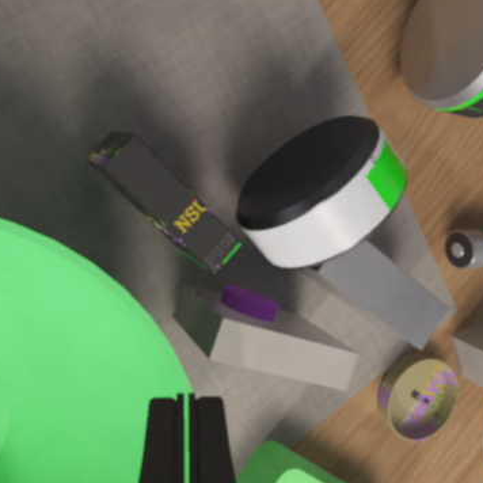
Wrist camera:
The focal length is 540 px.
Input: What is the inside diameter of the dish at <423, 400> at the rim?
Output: 2 inches.
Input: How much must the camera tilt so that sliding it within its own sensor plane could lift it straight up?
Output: 64 degrees.
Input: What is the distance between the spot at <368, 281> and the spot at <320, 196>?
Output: 3 inches.
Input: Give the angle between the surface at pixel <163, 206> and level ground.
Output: 0 degrees.
